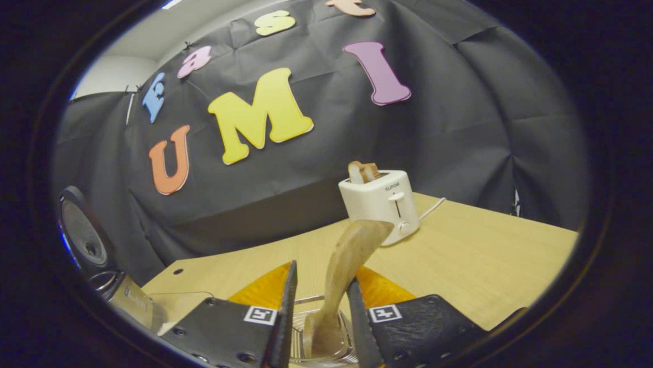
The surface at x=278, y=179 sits 22.8 inches from the camera.
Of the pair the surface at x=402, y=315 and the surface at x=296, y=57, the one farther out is the surface at x=296, y=57.
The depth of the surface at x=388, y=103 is 20.5 inches.
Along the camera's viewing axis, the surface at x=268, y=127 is 22.2 inches out.
